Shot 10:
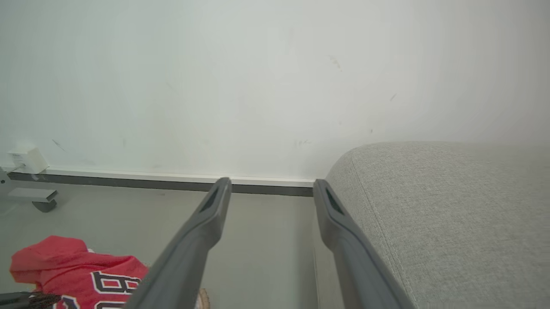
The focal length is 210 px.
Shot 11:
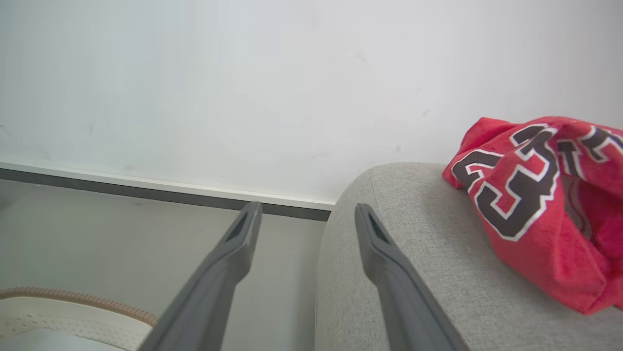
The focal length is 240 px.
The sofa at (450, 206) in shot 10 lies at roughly 0.215 m from the camera.
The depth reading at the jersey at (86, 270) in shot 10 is 0.256 m.
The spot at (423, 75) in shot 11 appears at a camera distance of 0.472 m.
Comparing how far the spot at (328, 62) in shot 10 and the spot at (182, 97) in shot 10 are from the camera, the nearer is the spot at (328, 62) in shot 10.
